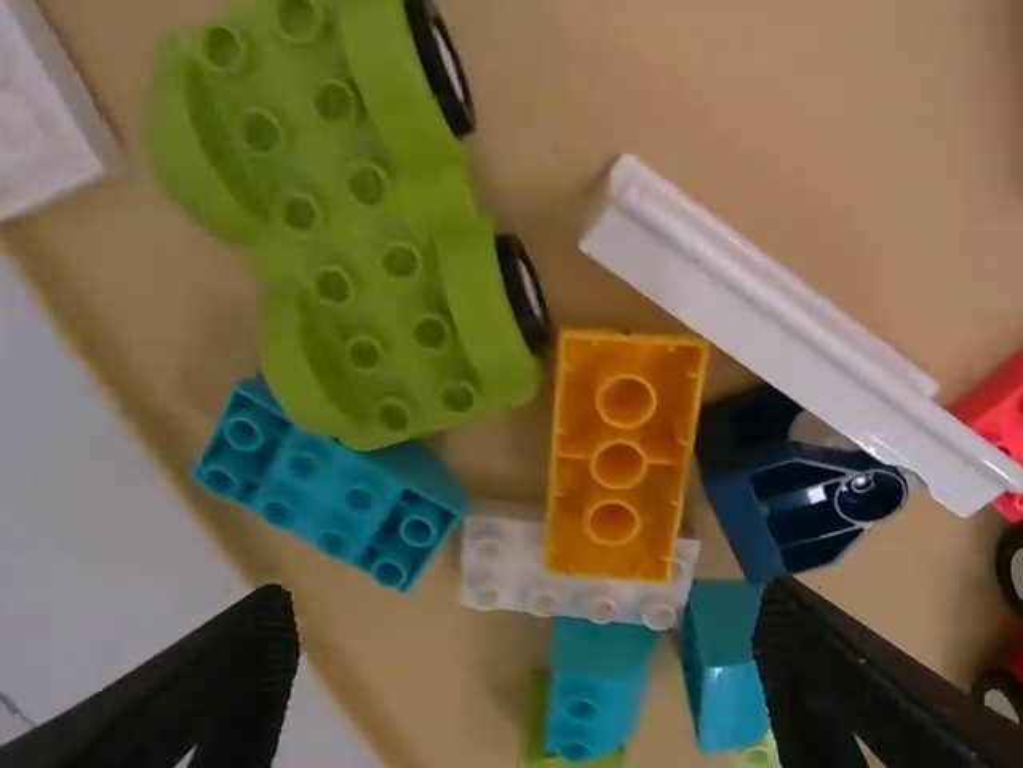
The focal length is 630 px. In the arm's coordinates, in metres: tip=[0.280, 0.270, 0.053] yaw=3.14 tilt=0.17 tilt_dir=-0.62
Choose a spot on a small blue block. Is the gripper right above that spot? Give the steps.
Small blue block: at (598, 660)
Going straight down, the gripper lands at: (559, 454)
Offset right in the picture ≈ 0.011 m
Offset up in the picture ≈ -0.062 m
Picture right, in the arm's axes = (cos(yaw), sin(yaw)) = (cos(3.14), sin(3.14)) = (-1.000, 0.002)
Picture up, in the arm's axes = (-sin(yaw), cos(yaw)) = (-0.002, -1.000)
Move = offset right × picture right + offset up × picture up = 0.011 × (-1.000, 0.002) + (-0.062) × (-0.002, -1.000) = (-0.011, 0.062) m
Goal = tip + move = (0.280, 0.270) + (-0.011, 0.062) = (0.269, 0.332) m
Distance to move = √((-0.011)² + 0.062²) = 0.063 m
Lined up (within 0.02 m)? 0.063 ≥ 0.02, so no
